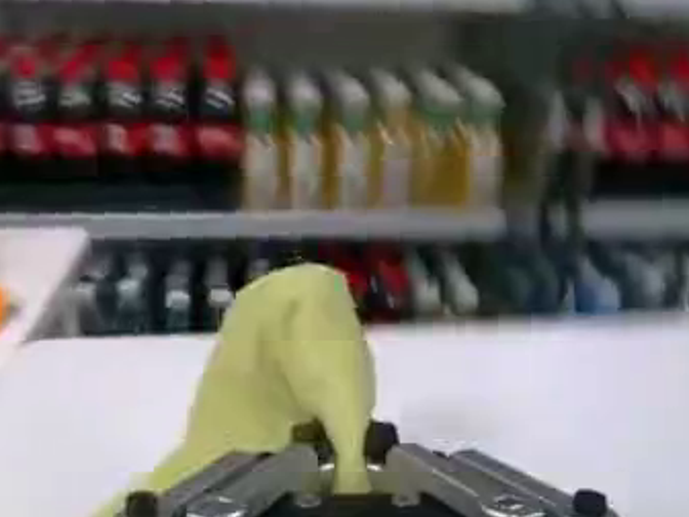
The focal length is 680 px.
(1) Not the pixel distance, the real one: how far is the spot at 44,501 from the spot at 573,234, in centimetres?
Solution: 88.6
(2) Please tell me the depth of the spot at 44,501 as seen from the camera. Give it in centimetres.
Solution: 40.1
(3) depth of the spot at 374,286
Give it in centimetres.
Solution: 120.0
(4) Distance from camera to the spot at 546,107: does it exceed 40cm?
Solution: yes
